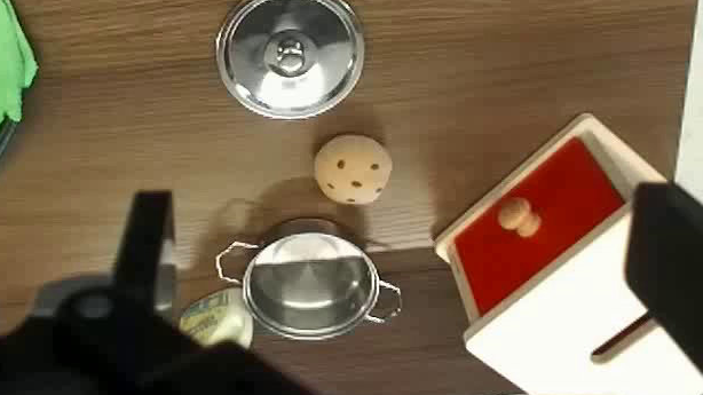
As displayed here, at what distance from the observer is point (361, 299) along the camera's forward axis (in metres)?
0.675

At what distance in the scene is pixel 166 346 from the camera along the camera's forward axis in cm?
10.0

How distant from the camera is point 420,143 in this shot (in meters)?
0.597

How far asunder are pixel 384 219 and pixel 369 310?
0.087 meters

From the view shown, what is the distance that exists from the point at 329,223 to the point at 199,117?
0.130 m

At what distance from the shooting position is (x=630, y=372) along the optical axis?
1.954 feet

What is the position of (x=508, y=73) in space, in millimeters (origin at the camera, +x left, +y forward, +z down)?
(-104, 570, -83)

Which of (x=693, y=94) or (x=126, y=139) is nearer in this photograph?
(x=126, y=139)

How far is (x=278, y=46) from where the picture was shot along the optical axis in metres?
0.545

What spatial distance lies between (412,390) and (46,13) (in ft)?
1.425

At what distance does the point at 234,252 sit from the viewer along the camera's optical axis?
64.2cm

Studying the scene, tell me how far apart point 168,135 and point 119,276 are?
47.1 centimetres

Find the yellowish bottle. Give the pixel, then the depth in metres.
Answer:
[221,320], 0.659 metres

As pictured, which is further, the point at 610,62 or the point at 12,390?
the point at 610,62

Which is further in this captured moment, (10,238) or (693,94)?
(693,94)

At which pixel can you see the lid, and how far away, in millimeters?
[292,50], 547 millimeters

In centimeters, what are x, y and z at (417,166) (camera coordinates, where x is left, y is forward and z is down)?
(-4.6, 60.8, -2.3)

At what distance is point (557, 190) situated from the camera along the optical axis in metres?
0.585

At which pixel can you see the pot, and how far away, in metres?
(313,284), 0.670 metres

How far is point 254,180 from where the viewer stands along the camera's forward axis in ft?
1.988
